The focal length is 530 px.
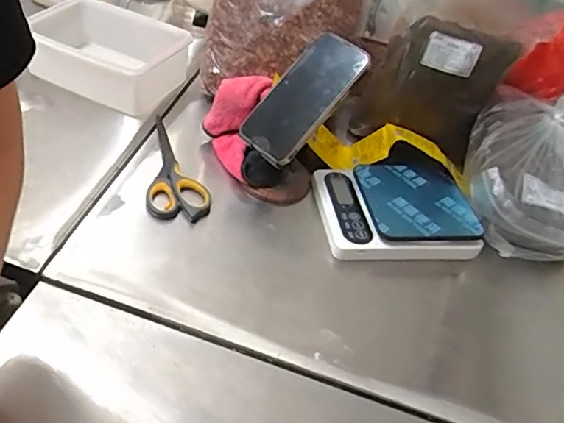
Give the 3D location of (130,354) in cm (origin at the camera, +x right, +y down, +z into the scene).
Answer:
(-13.6, 12.8, 47.1)

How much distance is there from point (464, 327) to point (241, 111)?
0.36 metres

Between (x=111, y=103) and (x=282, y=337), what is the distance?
0.41 metres

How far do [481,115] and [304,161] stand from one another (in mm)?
227

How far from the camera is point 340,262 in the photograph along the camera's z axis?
0.59m

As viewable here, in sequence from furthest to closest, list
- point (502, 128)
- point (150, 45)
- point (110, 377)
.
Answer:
point (150, 45) > point (502, 128) > point (110, 377)

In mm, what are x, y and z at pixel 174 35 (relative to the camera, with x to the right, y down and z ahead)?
(-156, -255, 737)

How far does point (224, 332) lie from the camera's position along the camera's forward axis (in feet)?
1.63

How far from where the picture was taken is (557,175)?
63.2 cm

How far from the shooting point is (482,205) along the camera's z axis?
2.043 feet

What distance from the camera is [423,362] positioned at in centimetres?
51.6

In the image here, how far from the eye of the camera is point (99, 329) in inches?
19.06

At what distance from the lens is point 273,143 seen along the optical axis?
603 millimetres

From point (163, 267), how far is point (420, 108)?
1.348ft

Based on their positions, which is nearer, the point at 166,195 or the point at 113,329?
the point at 113,329

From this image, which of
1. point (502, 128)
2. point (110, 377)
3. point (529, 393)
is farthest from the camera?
point (502, 128)

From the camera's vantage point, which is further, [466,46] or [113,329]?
[466,46]

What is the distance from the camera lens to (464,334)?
0.56 metres

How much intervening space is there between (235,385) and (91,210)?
257 mm

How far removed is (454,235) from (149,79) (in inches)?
16.65

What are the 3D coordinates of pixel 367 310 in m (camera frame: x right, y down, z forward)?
(0.086, 0.100, 0.558)

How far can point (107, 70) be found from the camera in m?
0.69

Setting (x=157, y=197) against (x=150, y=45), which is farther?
(x=150, y=45)
